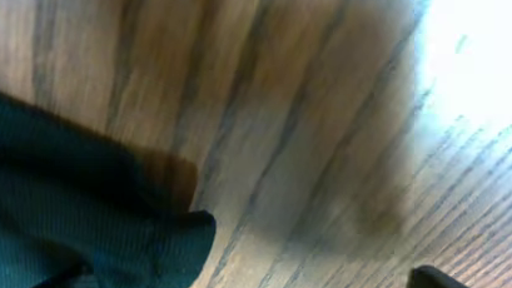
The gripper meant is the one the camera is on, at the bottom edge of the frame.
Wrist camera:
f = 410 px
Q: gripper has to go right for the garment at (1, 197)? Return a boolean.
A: False
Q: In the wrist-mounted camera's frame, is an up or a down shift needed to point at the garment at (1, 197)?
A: Up
